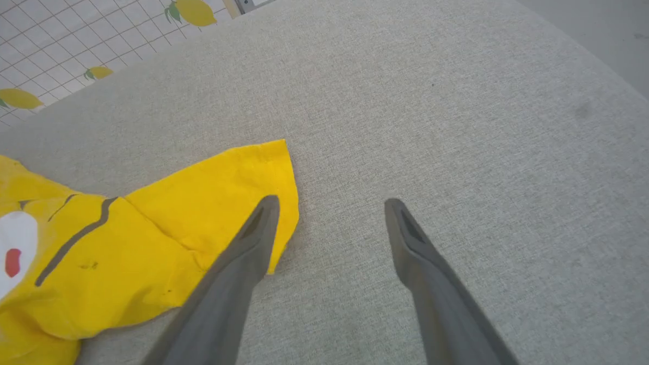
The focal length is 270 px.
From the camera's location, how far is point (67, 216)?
0.172m

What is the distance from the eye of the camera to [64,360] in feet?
0.515

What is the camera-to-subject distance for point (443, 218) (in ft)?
0.581

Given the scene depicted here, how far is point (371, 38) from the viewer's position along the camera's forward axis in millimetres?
268

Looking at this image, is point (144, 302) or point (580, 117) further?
point (580, 117)

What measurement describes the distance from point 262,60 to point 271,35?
4.2 cm

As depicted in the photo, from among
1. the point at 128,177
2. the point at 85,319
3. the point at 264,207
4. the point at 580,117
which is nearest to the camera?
the point at 264,207

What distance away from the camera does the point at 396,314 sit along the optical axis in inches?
6.16

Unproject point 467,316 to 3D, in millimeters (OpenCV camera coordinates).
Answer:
(34, 32, 63)

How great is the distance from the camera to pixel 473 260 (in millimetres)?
164

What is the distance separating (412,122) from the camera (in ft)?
0.704

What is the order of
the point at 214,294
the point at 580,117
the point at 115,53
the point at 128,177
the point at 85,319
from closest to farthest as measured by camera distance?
the point at 214,294 → the point at 85,319 → the point at 580,117 → the point at 128,177 → the point at 115,53

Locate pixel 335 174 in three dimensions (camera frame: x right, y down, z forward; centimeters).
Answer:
(0.9, -0.6, 20.2)

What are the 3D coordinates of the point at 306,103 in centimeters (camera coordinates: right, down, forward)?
(-1.6, -7.0, 23.9)

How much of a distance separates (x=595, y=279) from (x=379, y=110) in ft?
0.576

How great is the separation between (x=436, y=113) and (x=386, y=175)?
70 millimetres

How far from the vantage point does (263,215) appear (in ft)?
0.309

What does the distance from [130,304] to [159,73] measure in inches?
10.06

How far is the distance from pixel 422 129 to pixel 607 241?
132 millimetres

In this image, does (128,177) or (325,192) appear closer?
(325,192)

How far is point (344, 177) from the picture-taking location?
20.0 cm

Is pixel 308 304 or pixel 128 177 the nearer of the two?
pixel 308 304

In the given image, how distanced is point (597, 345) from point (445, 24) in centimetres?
27.6
